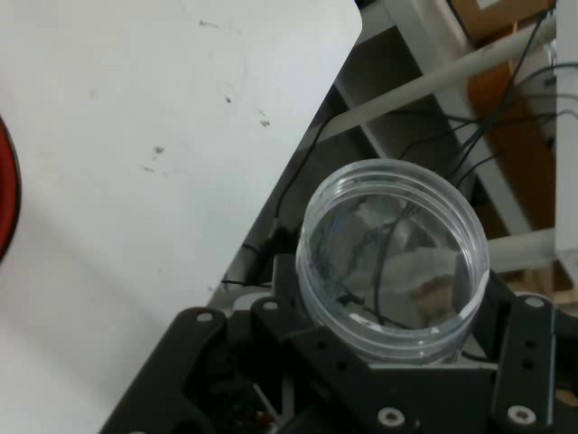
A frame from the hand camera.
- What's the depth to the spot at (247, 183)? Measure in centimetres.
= 48.3
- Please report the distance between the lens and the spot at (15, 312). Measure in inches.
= 12.6
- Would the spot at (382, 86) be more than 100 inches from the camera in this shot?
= No.
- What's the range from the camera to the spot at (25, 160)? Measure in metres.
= 0.343
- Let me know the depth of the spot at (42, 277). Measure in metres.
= 0.336
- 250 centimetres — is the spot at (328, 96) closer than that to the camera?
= Yes.
